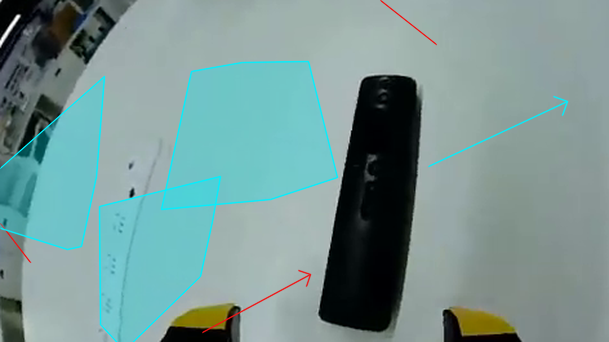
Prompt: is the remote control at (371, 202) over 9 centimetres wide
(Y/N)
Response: N

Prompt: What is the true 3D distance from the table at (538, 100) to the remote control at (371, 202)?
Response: around 15.2 centimetres

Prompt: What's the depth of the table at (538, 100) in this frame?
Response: around 16.6 centimetres

